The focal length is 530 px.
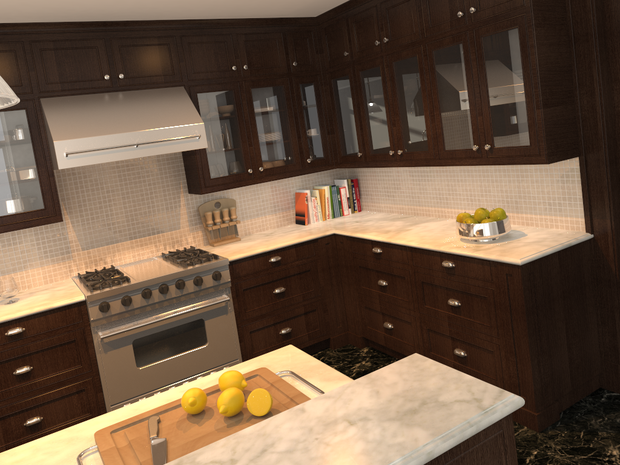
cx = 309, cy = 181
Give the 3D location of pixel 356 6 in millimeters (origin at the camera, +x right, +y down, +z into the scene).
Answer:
(339, -1287, 3917)

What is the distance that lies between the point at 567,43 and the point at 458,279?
4.66 feet

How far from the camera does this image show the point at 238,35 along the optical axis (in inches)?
159

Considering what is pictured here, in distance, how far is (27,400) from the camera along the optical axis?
10.0 feet

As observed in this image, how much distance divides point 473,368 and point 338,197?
1.94 metres

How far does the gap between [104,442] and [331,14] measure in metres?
3.47

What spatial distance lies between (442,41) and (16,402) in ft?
10.7

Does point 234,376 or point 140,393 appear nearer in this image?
point 234,376

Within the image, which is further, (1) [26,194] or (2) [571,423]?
(1) [26,194]

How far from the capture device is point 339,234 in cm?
403

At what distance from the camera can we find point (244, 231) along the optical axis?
4.39 metres

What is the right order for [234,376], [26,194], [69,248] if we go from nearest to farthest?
[234,376]
[26,194]
[69,248]

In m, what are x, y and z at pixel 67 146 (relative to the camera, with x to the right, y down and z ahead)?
(-1.43, -0.21, 3.16)

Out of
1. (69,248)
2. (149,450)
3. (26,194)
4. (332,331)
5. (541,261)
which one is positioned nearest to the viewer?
(149,450)

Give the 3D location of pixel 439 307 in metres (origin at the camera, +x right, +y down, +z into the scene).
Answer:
(0.79, 0.76, 3.26)

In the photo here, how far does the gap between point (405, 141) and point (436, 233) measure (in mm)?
673

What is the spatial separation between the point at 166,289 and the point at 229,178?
3.25 ft

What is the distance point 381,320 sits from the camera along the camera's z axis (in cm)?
381

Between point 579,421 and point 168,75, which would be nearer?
point 579,421

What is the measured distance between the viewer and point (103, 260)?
383 cm

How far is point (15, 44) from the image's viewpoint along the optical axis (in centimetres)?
328

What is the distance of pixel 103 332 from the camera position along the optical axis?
3.25m

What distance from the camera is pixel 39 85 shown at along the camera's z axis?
3.35 meters
